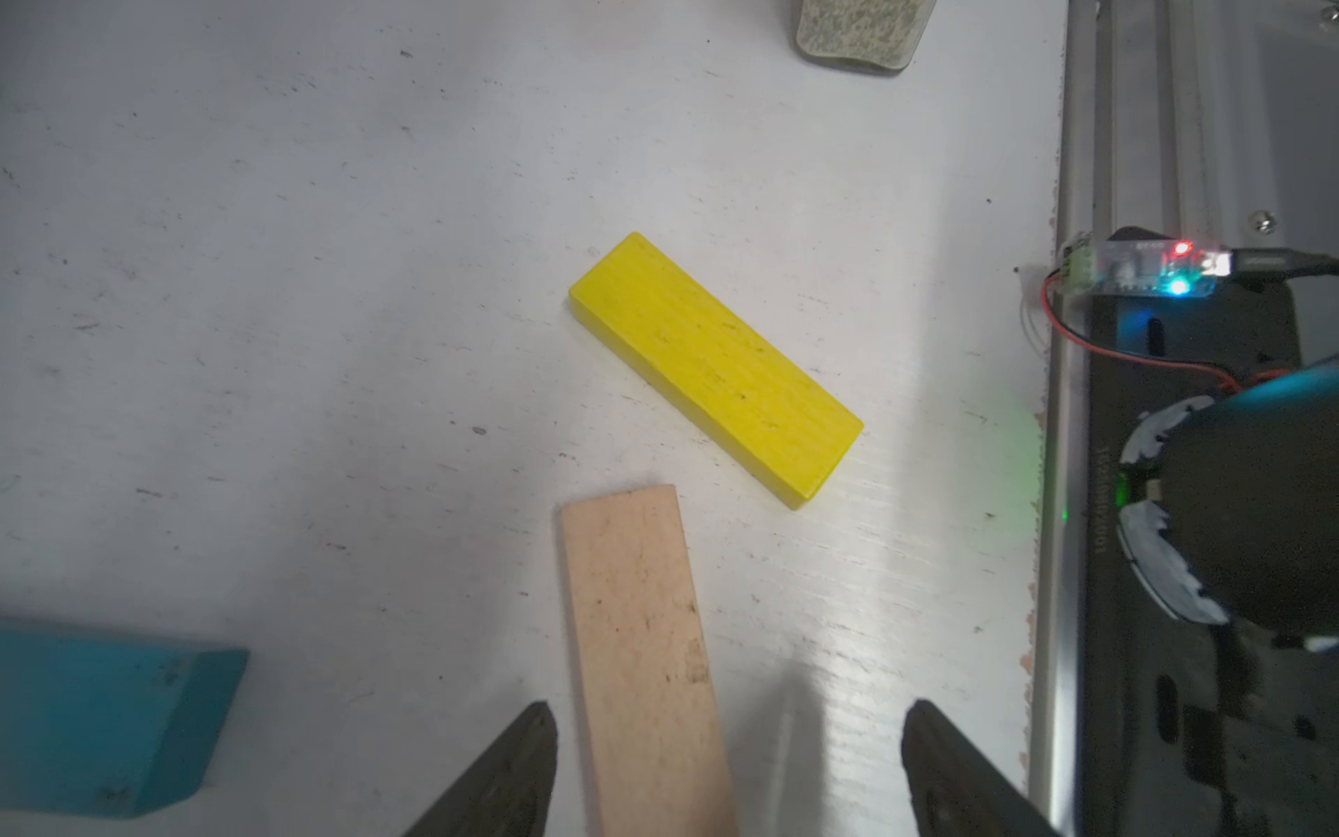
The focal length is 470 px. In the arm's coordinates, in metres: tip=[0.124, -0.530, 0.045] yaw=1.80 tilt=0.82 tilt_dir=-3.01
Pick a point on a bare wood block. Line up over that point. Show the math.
Bare wood block: pixel (657, 751)
Where the gripper would land: (706, 704)
Error right in the picture ≈ -0.010 m
Error up in the picture ≈ -0.009 m
Picture right, in the arm's axes = (cos(yaw), sin(yaw)) = (cos(1.80), sin(1.80)) = (-0.227, 0.974)
Picture up, in the arm's axes = (-sin(yaw), cos(yaw)) = (-0.974, -0.227)
Move = error right * picture right + error up * picture up = -0.010 * (-0.227, 0.974) + (-0.009) * (-0.974, -0.227) = (0.011, -0.008) m
New position = tip + move = (0.124, -0.530) + (0.011, -0.008) = (0.135, -0.538) m
Length of the move = sqrt(0.011^2 + (-0.008)^2) = 0.014 m
Lined up before moving (within 0.02 m)? 0.014 < 0.02, so yes
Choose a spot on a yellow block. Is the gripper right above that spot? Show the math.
Yellow block: pixel (690, 347)
Where the gripper would land: (706, 704)
Error right in the picture ≈ -0.004 m
Error up in the picture ≈ 0.084 m
Picture right, in the arm's axes = (cos(yaw), sin(yaw)) = (cos(1.80), sin(1.80)) = (-0.227, 0.974)
Picture up, in the arm's axes = (-sin(yaw), cos(yaw)) = (-0.974, -0.227)
Move = error right * picture right + error up * picture up = -0.004 * (-0.227, 0.974) + 0.084 * (-0.974, -0.227) = (-0.081, -0.023) m
New position = tip + move = (0.124, -0.530) + (-0.081, -0.023) = (0.043, -0.553) m
Length of the move = sqrt((-0.081)^2 + (-0.023)^2) = 0.084 m
Lined up (within 0.02 m)? 0.084 >= 0.02, so no
